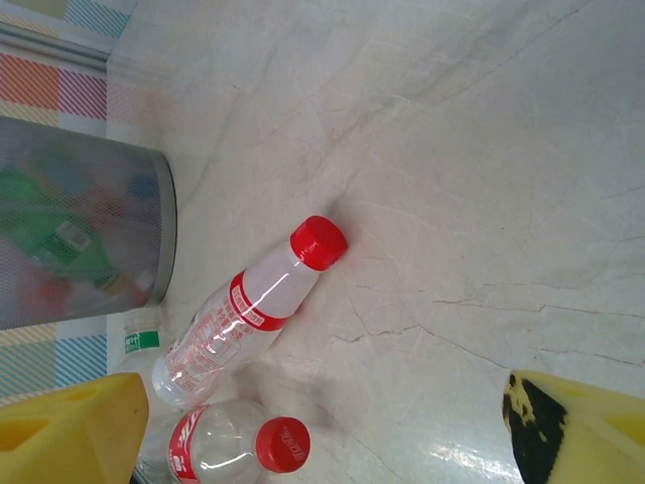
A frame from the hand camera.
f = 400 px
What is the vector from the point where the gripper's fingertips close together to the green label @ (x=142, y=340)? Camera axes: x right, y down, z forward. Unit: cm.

(-19.8, 7.4, 34.9)

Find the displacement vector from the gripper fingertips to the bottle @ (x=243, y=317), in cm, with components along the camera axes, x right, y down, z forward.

(-4.9, 1.2, 16.0)

